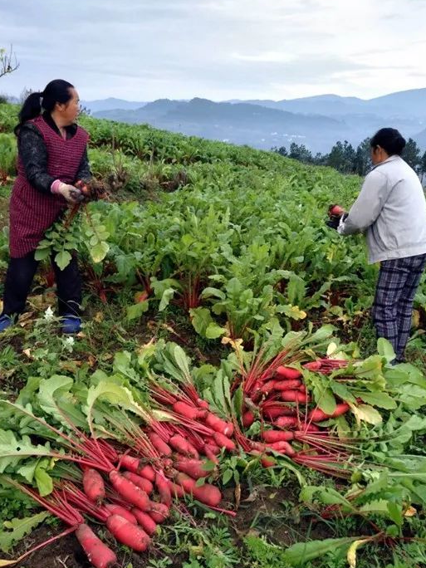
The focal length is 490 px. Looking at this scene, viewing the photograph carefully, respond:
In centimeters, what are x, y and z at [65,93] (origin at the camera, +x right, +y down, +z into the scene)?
(-107, -138, 354)

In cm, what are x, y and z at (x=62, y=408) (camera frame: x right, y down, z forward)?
(-84, 70, 269)

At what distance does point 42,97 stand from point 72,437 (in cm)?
247

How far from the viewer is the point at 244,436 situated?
9.70 ft

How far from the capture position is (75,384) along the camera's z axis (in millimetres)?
2948

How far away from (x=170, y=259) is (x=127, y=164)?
508 centimetres

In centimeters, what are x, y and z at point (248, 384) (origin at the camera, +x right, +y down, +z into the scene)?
(24, 68, 325)

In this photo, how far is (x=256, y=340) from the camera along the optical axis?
3.53 meters

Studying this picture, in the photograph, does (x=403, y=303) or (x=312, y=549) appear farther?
(x=403, y=303)

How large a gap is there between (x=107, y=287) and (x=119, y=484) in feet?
8.45

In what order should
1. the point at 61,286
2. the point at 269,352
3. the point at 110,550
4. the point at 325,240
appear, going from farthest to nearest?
the point at 325,240 → the point at 61,286 → the point at 269,352 → the point at 110,550

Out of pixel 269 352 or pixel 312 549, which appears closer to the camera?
pixel 312 549

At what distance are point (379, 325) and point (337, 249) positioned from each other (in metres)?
1.25

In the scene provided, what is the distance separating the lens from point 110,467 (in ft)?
8.27

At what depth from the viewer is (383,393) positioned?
319 centimetres

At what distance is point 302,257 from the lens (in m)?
4.82

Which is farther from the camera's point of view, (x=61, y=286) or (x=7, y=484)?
(x=61, y=286)

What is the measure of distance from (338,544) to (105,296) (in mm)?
3138

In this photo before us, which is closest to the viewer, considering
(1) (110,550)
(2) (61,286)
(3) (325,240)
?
(1) (110,550)

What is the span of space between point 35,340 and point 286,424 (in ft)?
7.00

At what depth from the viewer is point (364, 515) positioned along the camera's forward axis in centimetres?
239

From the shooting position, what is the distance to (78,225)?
3.97 m

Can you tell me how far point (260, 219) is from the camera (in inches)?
239
